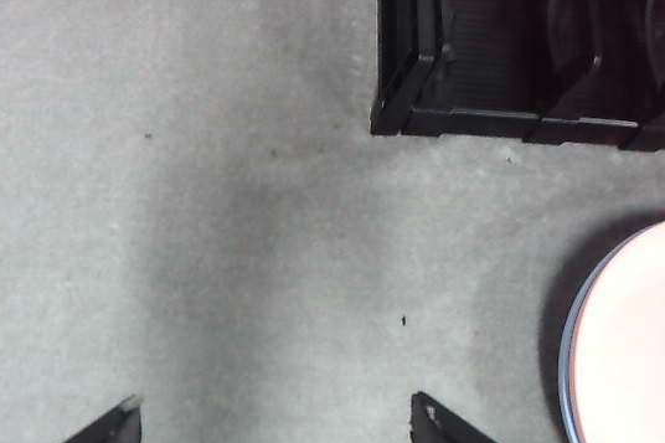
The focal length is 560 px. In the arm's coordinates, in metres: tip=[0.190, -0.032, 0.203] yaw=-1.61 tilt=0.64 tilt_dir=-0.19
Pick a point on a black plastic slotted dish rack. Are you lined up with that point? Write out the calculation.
Black plastic slotted dish rack: pixel (536, 60)
Spot straight below the gripper: (243, 426)
Gap right in the image ≈ 0.180 m
Gap up in the image ≈ 0.219 m
Image right, in the arm's axes = (cos(yaw), sin(yaw)) = (cos(-1.61), sin(-1.61)) = (-0.039, -0.999)
Image up, in the arm's axes = (-sin(yaw), cos(yaw)) = (0.999, -0.039)
Move = gap right × image right + gap up × image up = 0.180 × (-0.039, -0.999) + 0.219 × (0.999, -0.039) = (0.212, -0.188) m
Target = tip + move = (0.190, -0.032) + (0.212, -0.188) = (0.402, -0.220) m
Distance to move = √(0.212² + (-0.188)²) = 0.283 m
Lined up (within 0.02 m)? 0.283 ≥ 0.02, so no
